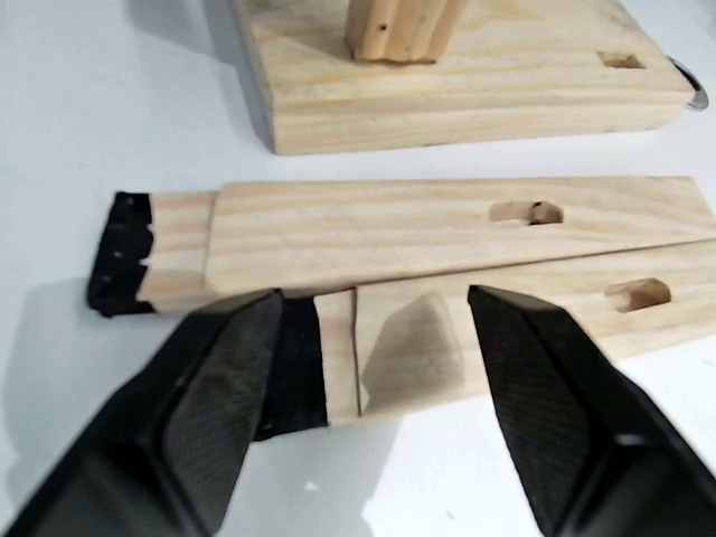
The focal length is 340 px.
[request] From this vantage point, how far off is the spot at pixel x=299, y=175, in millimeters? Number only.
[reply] 135
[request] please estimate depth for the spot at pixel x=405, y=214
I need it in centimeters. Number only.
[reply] 11.8
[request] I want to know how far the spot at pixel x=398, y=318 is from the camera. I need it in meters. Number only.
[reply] 0.105
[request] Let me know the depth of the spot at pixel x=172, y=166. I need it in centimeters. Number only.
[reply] 12.3
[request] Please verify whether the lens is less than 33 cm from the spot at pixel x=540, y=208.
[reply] yes
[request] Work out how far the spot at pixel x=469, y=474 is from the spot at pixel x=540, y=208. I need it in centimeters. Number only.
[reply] 10.2
